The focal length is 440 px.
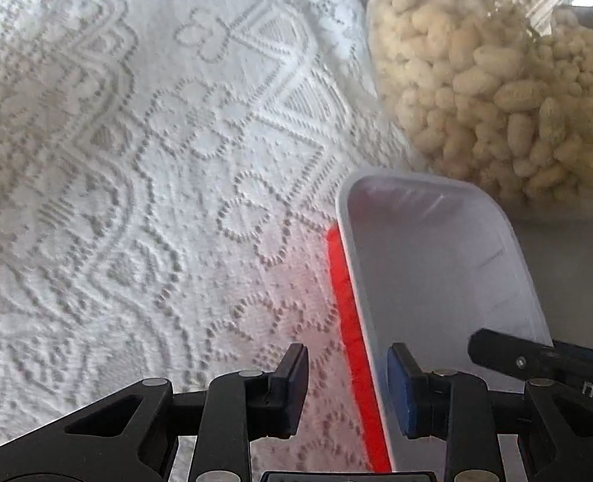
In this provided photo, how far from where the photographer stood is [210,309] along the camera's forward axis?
196mm

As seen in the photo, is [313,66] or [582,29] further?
[313,66]

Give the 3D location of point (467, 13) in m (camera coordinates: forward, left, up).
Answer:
(0.201, -0.089, 0.124)

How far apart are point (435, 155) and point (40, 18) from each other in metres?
0.288

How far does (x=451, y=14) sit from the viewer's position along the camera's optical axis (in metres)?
0.202

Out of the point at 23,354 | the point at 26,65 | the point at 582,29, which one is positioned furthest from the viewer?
the point at 26,65

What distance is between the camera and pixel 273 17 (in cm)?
29.8

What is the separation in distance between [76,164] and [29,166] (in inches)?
1.05

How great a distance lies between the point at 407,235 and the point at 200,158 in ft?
0.405

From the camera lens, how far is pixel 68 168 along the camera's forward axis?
201mm

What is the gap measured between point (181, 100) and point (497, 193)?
197 mm

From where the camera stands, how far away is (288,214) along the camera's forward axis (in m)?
0.231

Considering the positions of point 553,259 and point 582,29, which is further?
point 553,259

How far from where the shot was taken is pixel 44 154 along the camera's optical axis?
20.0 cm

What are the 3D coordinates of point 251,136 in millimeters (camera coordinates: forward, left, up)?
(247, 26, 60)

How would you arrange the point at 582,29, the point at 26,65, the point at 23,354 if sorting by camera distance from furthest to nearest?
the point at 26,65 → the point at 582,29 → the point at 23,354

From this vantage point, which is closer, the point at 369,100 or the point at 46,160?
the point at 46,160

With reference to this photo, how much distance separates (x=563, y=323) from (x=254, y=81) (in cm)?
27.2

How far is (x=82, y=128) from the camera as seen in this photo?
212 millimetres

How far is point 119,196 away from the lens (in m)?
0.205

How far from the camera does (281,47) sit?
0.287 metres

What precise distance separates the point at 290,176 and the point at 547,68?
6.00 inches

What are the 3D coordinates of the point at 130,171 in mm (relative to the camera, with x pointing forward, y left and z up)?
(213, 86, 36)
